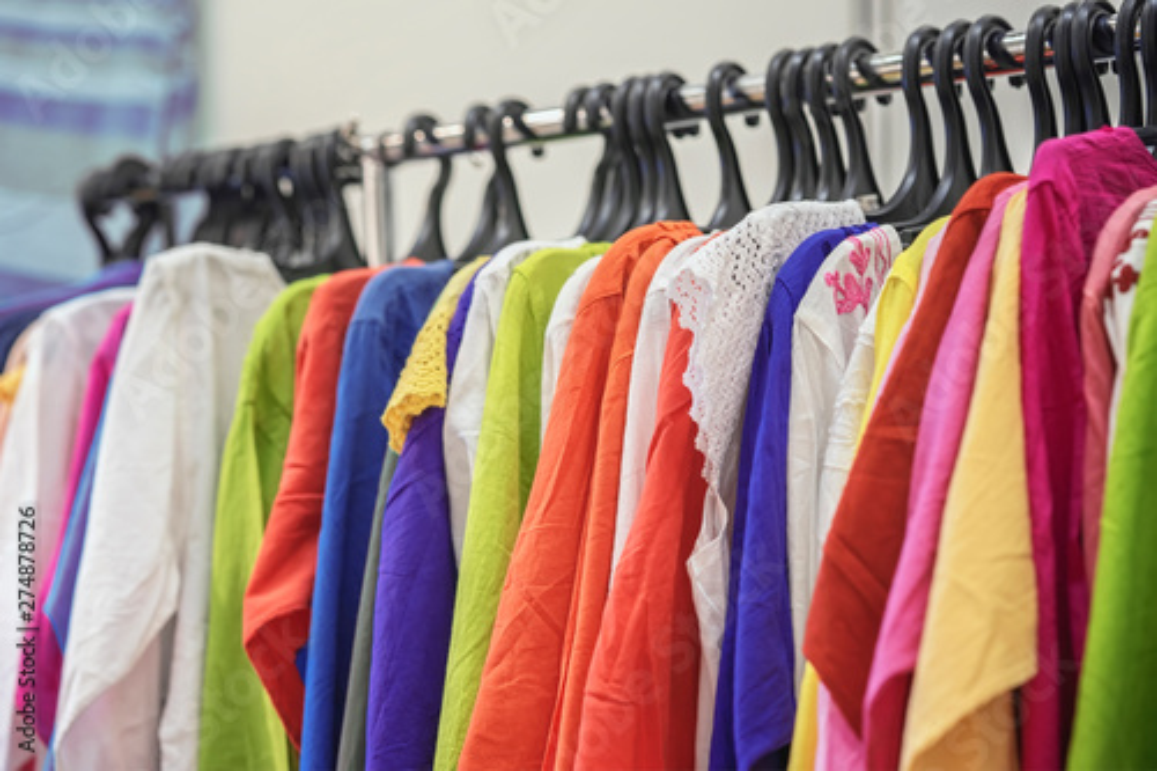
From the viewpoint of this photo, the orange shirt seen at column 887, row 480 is 1.40 m away.
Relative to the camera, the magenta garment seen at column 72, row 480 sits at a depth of 1.92 m.
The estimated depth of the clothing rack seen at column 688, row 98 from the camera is 1.84 m.
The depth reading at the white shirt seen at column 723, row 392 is 1.52 m.
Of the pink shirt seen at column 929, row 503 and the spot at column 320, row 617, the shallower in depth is the pink shirt seen at column 929, row 503.
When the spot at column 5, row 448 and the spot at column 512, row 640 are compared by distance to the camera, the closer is the spot at column 512, row 640.
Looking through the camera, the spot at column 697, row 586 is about 1.49 m away.
